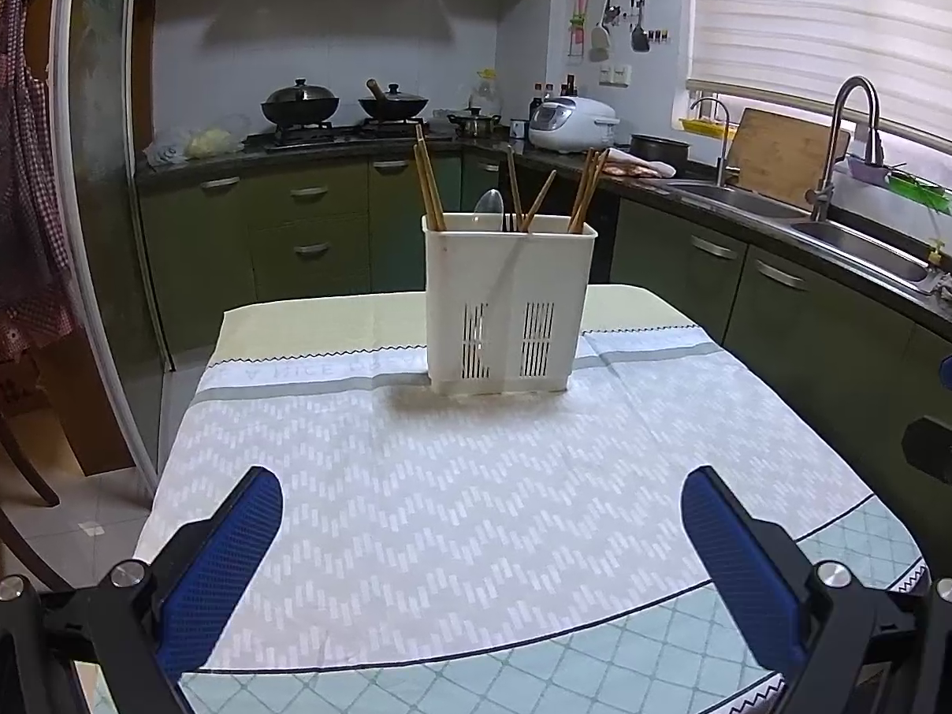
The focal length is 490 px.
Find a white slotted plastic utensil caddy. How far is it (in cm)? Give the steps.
Position in the image: (504, 295)
Endpoints: (426, 303), (583, 303)
Size in pixels = 583 - 426 = 157 px
Physical size ≈ 13.7 cm
Depth = focal length × physical size / size in pixels = 490 × 13.7 / 157 = 42.8 cm
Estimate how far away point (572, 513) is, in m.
0.332
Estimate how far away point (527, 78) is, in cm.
212.0
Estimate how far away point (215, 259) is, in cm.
159.2
